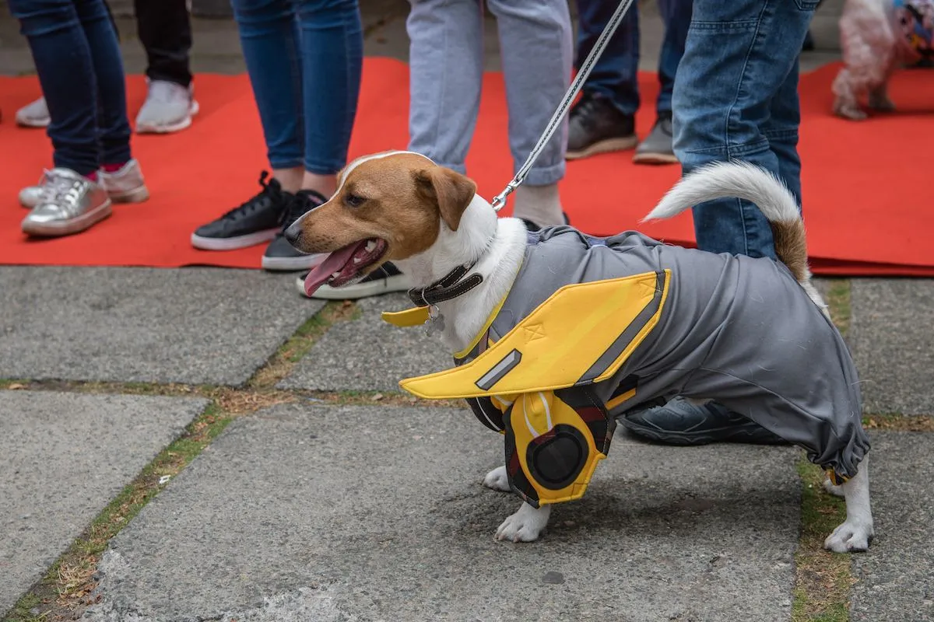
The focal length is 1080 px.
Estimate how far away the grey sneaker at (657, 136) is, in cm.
412.9
